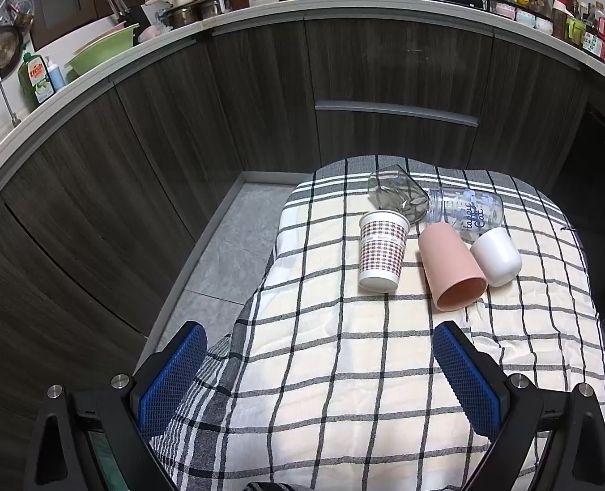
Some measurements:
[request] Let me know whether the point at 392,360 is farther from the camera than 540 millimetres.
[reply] no
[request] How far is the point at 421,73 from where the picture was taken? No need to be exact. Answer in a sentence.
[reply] The point at 421,73 appears at a camera distance of 688 millimetres.
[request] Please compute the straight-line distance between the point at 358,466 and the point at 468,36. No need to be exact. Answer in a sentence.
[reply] The distance of the point at 358,466 from the point at 468,36 is about 1017 millimetres.
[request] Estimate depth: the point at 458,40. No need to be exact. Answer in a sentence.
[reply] In this image, the depth of the point at 458,40 is roughly 553 millimetres.
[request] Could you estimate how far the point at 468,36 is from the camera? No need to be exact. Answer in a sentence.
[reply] The camera is separated from the point at 468,36 by 528 millimetres.
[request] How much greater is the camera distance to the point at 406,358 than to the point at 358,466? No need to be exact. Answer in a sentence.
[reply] Depth-wise, the point at 406,358 exceeds the point at 358,466 by 74 millimetres.
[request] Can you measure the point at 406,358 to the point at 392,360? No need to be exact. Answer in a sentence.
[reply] The point at 406,358 and the point at 392,360 sit about 18 millimetres from each other.
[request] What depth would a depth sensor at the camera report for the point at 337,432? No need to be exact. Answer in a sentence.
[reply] From the lens, the point at 337,432 is about 250 millimetres away.
